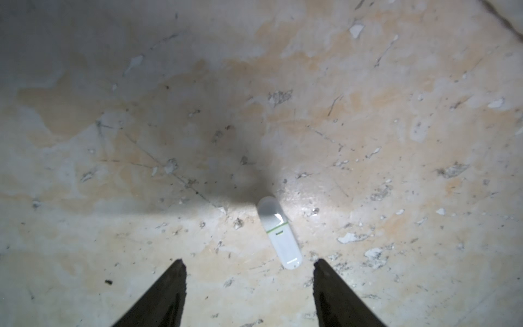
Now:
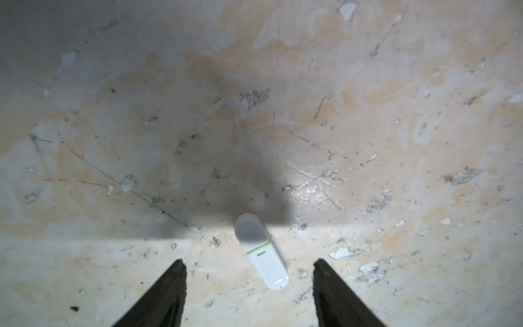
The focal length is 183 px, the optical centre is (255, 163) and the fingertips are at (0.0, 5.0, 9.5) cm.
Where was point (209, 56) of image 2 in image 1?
[246, 63]
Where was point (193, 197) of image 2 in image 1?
[223, 180]
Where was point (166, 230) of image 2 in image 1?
[197, 210]
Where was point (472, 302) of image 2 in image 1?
[467, 292]
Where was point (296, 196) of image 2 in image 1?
[310, 182]
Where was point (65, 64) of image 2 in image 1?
[132, 65]
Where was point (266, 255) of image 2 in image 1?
[283, 235]
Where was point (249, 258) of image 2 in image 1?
[268, 237]
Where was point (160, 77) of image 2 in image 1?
[206, 78]
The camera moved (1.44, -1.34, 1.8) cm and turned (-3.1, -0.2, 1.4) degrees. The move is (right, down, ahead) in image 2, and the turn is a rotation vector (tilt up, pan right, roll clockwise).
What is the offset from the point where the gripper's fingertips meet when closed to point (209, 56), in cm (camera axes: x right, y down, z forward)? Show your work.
Same point in image 1: (246, 63)
Lens distortion: small
Without the rotation = (246, 63) rotated by (3.1, 0.2, -1.4) degrees = (244, 50)
Shift in x = 244 - 209 = 35 px
Pixels from centre = 244 - 255 = -11 px
Depth = (focal length · move right - pixels from centre · move ahead) / shift = (183 · 1.44 - (-11) · 1.8) / 35 = (263.52 - (-19.8)) / 35 = 283.32 / 35 = 8.1 cm
Right of the camera ≈ -2.0 cm
Down from the camera ≈ -4.4 cm
From the fingertips = (right, down, depth) - fingertips = (-2.0, -4.4, 8.1) - (0.0, 5.0, 9.5) = (-2.0, -9.4, -1.4) cm
Between the fingers? no
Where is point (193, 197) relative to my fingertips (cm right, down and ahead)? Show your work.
Same point in image 1: (223, 180)
Lens distortion: small
Without the rotation = (223, 180) rotated by (3.1, 0.2, -1.4) degrees = (224, 171)
Shift in x = 224 - 193 = 31 px
Pixels from centre = 224 - 255 = -31 px
Depth = (focal length · move right - pixels from centre · move ahead) / shift = (183 · 1.44 - (-31) · 1.8) / 31 = (263.52 - (-55.8)) / 31 = 319.32 / 31 = 10.3 cm
Right of the camera ≈ -3.5 cm
Down from the camera ≈ 1.7 cm
From the fingertips = (right, down, depth) - fingertips = (-3.5, 1.7, 10.3) - (0.0, 5.0, 9.5) = (-3.5, -3.3, 0.8) cm
Between the fingers? no
